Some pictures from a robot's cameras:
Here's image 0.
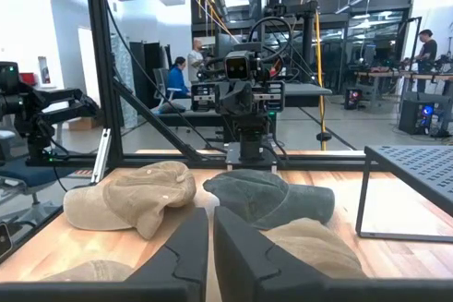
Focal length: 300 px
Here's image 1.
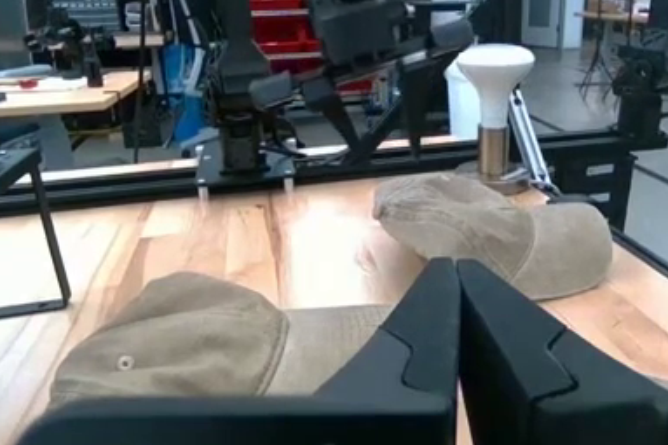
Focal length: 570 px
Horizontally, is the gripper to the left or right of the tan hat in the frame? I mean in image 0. right
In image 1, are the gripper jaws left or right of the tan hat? left
